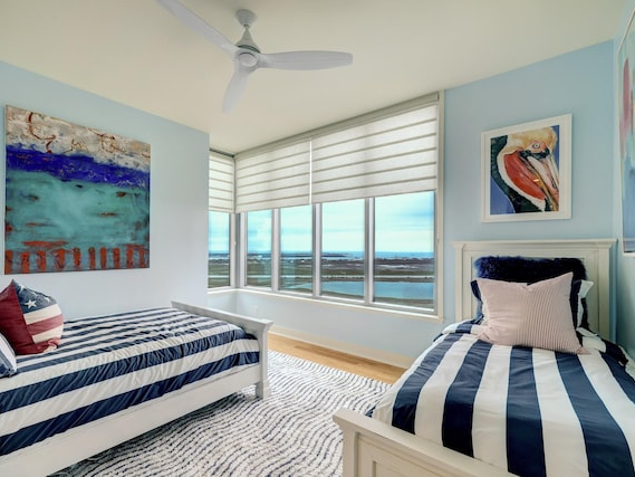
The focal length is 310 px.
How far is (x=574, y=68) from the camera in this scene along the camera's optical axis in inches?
87.2

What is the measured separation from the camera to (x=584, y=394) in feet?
3.59

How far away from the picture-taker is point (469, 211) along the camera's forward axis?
2622 mm

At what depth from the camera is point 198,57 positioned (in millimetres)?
2224

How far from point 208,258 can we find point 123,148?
1523mm

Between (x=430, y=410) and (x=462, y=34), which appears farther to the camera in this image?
(x=462, y=34)

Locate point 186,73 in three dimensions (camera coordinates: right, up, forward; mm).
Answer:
(-1045, 1317, 2434)

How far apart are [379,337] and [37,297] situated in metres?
2.76

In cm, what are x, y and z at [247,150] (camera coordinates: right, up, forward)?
(-101, 125, 435)

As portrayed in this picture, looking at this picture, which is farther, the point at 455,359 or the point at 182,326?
the point at 182,326

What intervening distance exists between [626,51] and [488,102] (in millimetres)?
932

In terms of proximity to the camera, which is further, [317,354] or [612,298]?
[317,354]

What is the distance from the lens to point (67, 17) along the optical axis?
1821 mm

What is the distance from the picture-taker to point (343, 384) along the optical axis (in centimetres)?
259

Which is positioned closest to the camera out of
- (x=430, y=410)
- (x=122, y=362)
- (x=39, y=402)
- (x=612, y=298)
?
(x=430, y=410)

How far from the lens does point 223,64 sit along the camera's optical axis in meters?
2.31

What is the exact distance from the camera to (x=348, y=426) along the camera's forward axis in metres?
1.14

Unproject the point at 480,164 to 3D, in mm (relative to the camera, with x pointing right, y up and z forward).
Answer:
(1338, 606, 2563)

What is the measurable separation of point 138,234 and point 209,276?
137 centimetres

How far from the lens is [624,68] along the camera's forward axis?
171cm

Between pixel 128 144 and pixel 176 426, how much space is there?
2552mm

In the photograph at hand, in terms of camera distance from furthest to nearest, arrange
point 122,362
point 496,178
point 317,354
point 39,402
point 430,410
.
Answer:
1. point 317,354
2. point 496,178
3. point 122,362
4. point 39,402
5. point 430,410

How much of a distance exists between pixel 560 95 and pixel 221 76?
257 centimetres
